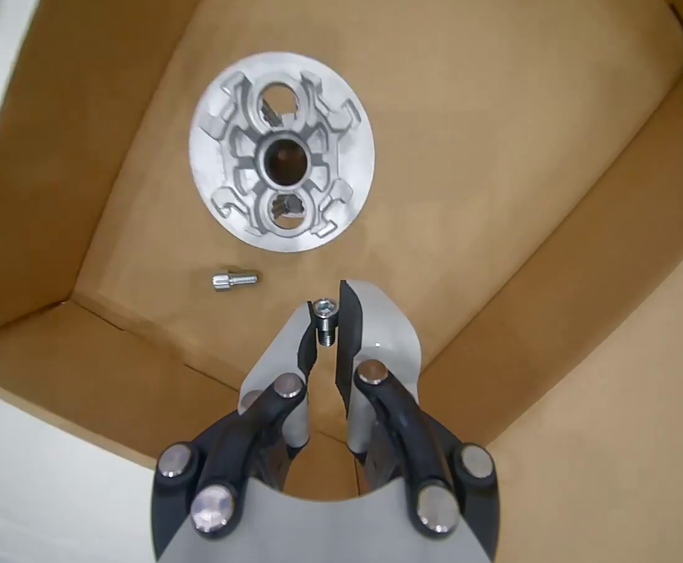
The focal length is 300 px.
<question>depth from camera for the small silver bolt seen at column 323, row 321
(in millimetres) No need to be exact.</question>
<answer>The camera is 118 millimeters from the small silver bolt seen at column 323, row 321.</answer>
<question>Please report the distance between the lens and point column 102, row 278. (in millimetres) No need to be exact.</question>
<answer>Depth: 158 millimeters.</answer>
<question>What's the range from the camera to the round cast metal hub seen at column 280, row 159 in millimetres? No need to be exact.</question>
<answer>I'd estimate 90 millimeters.</answer>
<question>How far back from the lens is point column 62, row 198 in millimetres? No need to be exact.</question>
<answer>It's roughly 116 millimeters from the lens.</answer>
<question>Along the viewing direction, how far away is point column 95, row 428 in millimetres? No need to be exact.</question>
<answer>Estimated at 122 millimeters.</answer>
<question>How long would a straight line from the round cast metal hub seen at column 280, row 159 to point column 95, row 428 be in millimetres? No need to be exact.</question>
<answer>Approximately 134 millimeters.</answer>
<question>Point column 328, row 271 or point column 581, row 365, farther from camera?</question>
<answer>Point column 328, row 271 lies farther out.</answer>
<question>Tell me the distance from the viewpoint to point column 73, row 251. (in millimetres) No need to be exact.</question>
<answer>Close to 142 millimeters.</answer>
